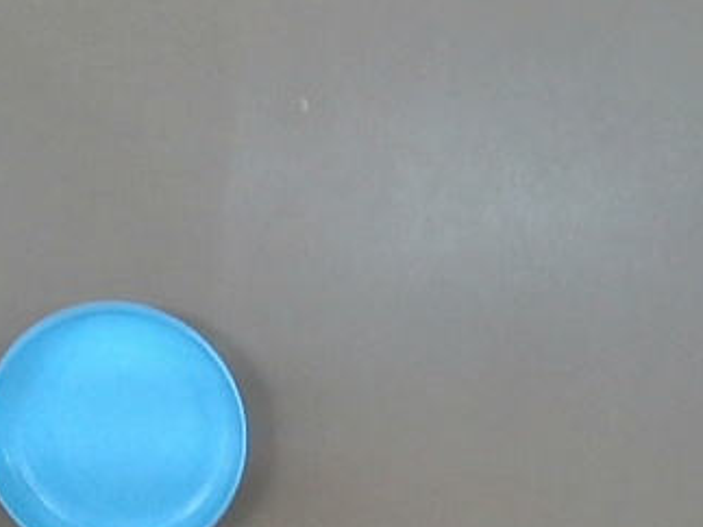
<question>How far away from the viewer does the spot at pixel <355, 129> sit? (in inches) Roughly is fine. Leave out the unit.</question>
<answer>25</answer>
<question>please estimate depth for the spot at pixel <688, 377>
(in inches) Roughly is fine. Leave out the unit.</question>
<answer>25</answer>
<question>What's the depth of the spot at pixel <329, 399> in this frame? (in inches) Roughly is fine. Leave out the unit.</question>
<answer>25</answer>
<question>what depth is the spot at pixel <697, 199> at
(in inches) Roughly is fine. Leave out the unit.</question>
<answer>25</answer>
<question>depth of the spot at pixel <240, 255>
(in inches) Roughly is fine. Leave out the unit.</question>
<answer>25</answer>
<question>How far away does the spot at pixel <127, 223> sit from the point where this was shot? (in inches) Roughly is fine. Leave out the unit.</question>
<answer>25</answer>
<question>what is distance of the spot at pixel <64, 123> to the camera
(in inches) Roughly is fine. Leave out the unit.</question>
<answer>25</answer>
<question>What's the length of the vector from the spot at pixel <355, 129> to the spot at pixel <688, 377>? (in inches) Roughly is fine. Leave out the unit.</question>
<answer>12</answer>
